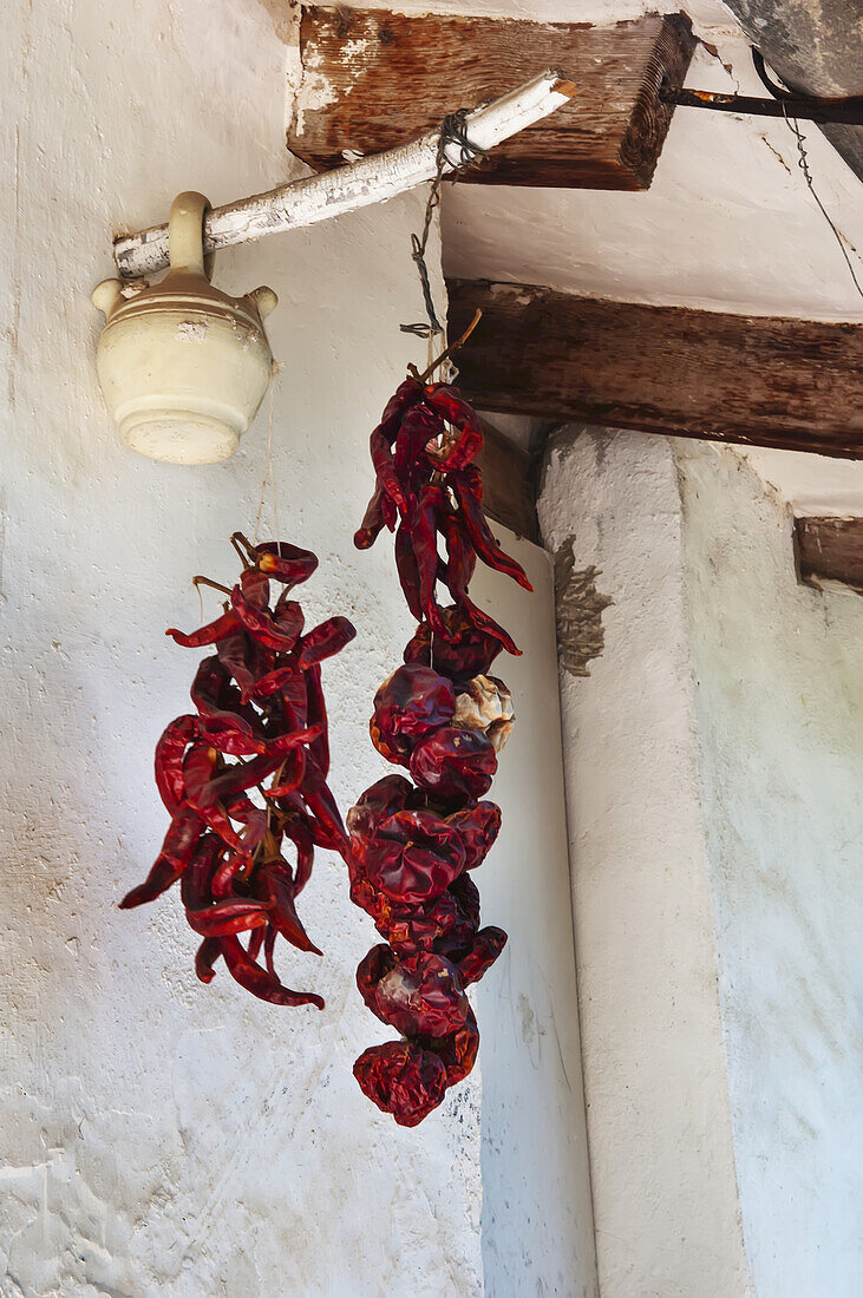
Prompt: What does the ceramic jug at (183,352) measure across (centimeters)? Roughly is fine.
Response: ~16 centimeters

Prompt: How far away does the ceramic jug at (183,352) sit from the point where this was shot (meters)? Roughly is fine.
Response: ~1.66 meters

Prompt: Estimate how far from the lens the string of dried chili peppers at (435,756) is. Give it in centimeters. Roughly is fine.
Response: ~154 centimeters

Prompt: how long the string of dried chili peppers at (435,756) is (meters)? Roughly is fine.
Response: ~0.62 meters

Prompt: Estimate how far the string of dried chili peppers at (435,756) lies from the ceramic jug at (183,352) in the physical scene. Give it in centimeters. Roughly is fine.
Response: ~44 centimeters

